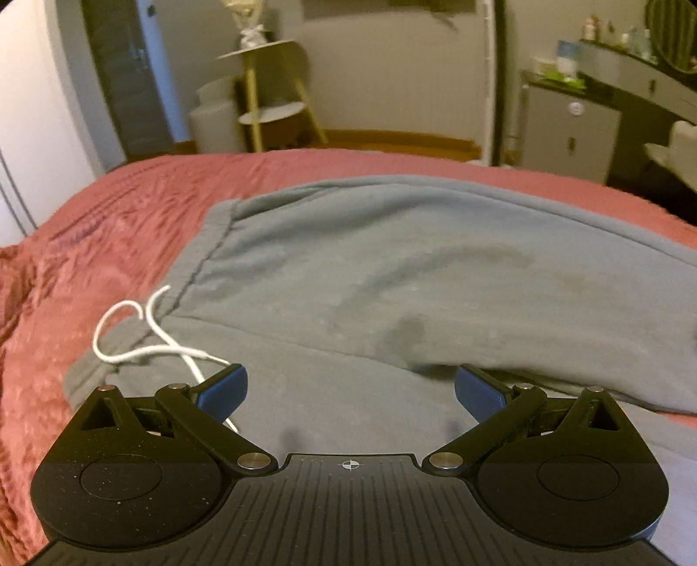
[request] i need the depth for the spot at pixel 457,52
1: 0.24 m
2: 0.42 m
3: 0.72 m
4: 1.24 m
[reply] 4
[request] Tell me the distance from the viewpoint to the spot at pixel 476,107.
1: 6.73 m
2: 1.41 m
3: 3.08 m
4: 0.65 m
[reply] 2
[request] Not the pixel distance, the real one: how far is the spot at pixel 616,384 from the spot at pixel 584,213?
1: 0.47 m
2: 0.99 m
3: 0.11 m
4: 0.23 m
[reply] 4
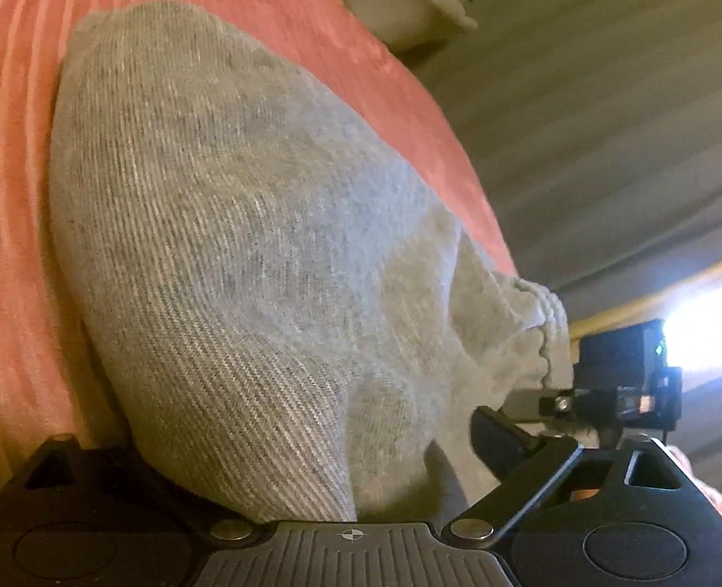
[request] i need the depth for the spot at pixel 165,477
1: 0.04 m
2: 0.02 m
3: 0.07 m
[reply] 3
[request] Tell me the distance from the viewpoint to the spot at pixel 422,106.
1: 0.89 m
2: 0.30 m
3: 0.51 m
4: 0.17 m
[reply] 3
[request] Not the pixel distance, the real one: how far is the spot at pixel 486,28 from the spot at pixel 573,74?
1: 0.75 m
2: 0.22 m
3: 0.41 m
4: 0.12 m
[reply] 3
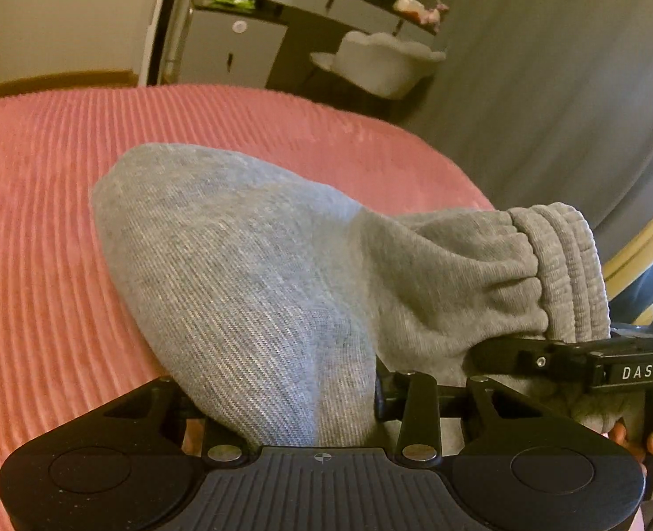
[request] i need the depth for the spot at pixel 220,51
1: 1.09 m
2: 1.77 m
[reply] 1
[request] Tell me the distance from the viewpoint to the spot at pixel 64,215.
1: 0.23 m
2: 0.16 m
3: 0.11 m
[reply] 1
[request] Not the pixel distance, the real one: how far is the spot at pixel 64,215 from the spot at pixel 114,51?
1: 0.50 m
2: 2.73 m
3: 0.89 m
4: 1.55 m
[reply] 4
